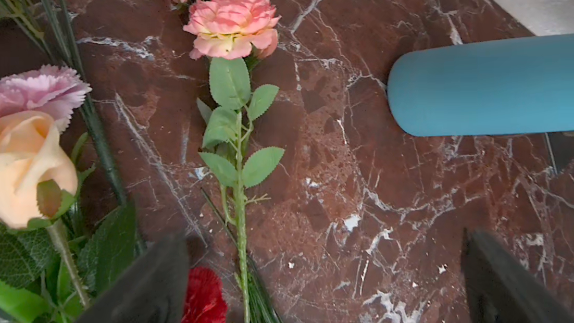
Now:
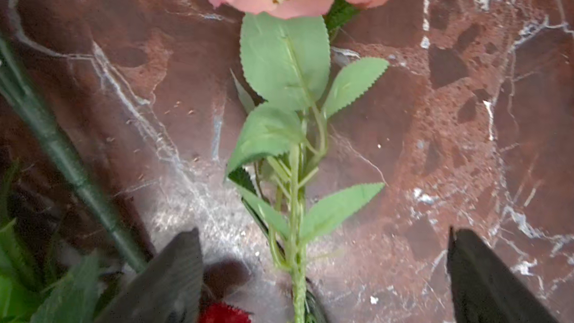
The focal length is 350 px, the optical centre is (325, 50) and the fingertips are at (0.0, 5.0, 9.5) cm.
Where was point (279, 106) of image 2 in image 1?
[226, 108]
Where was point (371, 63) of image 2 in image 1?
[271, 88]
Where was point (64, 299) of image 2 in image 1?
[107, 231]
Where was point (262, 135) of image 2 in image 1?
[218, 126]
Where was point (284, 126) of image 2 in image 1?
[229, 121]
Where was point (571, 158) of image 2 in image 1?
[395, 153]
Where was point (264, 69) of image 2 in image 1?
[219, 88]
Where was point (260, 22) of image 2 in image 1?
[218, 62]
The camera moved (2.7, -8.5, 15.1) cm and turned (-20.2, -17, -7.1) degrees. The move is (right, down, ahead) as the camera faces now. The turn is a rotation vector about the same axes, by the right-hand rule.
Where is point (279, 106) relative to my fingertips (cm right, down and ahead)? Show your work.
In image 1: (226, 108)
Lens distortion: small
Corrected for the turn = (226, 108) rotated by (20.2, 17, 7.1) degrees = (334, -23)
Shift in y = -23 - 106 = -129 px
Pixels from centre = -23 - 50 = -73 px
Depth = (focal length · move down - pixels from centre · move ahead) / shift = (350 · (-8.5) - (-73) · 15.1) / (-129) = (-2975 - (-1102.3)) / (-129) = -1872.7 / (-129) = 14.5 cm
Right of the camera = (x - centre x) · depth / focal length = (279 - 325) · 14.5 / 350 = -1.9 cm
Down from the camera = (y - centre y) · depth / focal length = (106 - 50) · 14.5 / 350 = 2.3 cm
From the fingertips = (right, down, depth) - fingertips = (-1.9, 2.3, 14.5) - (0.0, 5.0, 9.5) = (-1.9, -2.7, 5.0) cm
Between the fingers? no
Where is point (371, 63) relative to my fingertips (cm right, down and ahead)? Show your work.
In image 1: (271, 88)
Lens distortion: small
Corrected for the turn = (271, 88) rotated by (20.2, 17, 7.1) degrees = (380, -38)
Shift in y = -38 - 63 = -101 px
Pixels from centre = -38 - 50 = -88 px
Depth = (focal length · move down - pixels from centre · move ahead) / shift = (350 · (-8.5) - (-88) · 15.1) / (-101) = (-2975 - (-1328.8)) / (-101) = -1646.2 / (-101) = 16.3 cm
Right of the camera = (x - centre x) · depth / focal length = (371 - 325) · 16.3 / 350 = 2.1 cm
Down from the camera = (y - centre y) · depth / focal length = (63 - 50) · 16.3 / 350 = 0.6 cm
From the fingertips = (right, down, depth) - fingertips = (2.1, 0.6, 16.3) - (0.0, 5.0, 9.5) = (2.1, -4.4, 6.8) cm
Between the fingers? no
